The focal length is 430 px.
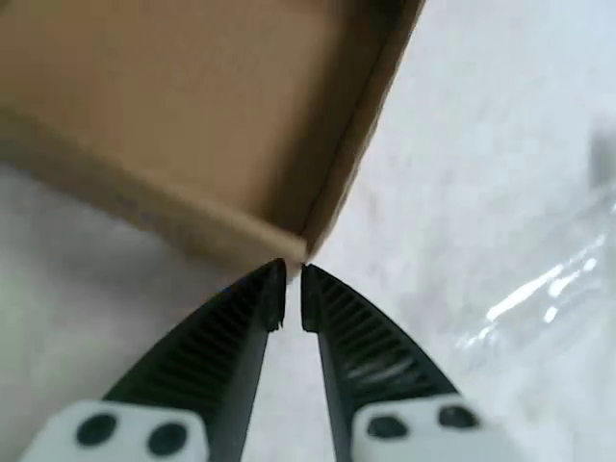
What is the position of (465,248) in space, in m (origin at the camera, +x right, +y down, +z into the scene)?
(0.064, 0.007, 0.187)

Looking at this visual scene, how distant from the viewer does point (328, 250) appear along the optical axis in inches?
7.34

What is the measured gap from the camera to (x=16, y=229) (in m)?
0.17

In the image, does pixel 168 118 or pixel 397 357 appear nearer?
pixel 397 357

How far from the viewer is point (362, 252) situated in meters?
0.18

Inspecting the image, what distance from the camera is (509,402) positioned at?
183mm

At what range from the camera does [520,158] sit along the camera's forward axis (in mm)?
207

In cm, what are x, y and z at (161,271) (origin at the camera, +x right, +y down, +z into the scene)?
(-6.5, 1.7, 18.3)

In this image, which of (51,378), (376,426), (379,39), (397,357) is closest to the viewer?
(376,426)

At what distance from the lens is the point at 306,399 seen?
0.18 meters

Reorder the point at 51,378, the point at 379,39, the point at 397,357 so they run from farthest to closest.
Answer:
1. the point at 379,39
2. the point at 51,378
3. the point at 397,357

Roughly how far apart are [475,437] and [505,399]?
0.419 feet

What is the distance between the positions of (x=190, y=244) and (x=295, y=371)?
2.72 inches

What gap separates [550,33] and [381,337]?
8.45 inches

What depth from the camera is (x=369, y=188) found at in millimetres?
189

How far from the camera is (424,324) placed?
0.569 feet

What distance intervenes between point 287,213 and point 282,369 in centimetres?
6.5

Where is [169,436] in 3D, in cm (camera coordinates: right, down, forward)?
(-2.4, 3.4, 7.3)

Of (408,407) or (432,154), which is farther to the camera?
(432,154)

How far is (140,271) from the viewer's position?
182mm

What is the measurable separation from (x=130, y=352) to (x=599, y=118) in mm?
249

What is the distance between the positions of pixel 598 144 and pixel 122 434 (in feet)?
0.79

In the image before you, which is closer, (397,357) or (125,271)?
(397,357)
